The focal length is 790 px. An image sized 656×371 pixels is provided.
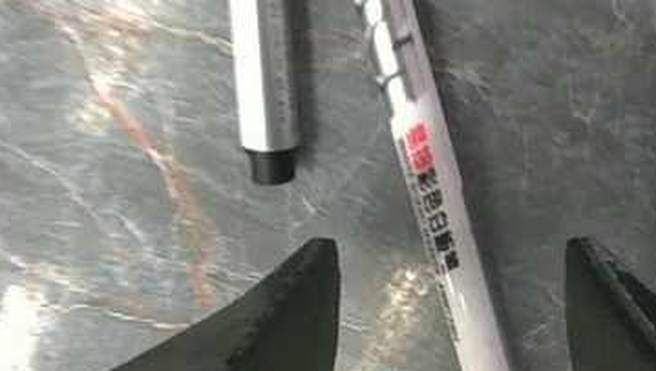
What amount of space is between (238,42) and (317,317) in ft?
0.174

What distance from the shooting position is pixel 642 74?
0.142 meters

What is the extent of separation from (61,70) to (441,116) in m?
0.076

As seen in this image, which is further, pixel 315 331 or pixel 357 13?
pixel 357 13

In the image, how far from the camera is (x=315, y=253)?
13.7 centimetres

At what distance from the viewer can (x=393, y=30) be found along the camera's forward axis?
0.142 metres

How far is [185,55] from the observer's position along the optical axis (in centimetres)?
15.9

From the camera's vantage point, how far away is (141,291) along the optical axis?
18.0 centimetres

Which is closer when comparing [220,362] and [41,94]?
[220,362]

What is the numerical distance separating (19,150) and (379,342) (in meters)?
0.085

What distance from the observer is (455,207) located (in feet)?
0.492

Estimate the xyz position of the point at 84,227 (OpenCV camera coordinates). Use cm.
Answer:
(-5.0, 0.9, 17.7)

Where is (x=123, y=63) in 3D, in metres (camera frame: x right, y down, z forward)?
(-0.039, -0.024, 0.162)

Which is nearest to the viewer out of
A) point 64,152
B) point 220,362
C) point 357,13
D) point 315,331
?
point 220,362

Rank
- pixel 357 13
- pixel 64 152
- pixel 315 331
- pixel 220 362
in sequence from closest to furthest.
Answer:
1. pixel 220 362
2. pixel 315 331
3. pixel 357 13
4. pixel 64 152

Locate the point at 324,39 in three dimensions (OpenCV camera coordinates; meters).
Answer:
(0.000, -0.028, 0.153)

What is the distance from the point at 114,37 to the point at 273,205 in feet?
0.147

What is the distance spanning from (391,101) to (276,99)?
0.021 metres

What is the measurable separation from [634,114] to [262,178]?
73 millimetres

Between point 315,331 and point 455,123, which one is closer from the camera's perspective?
point 315,331

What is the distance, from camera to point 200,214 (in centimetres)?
17.1

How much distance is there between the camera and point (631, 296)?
10.5 cm

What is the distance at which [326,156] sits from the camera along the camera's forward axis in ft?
0.528
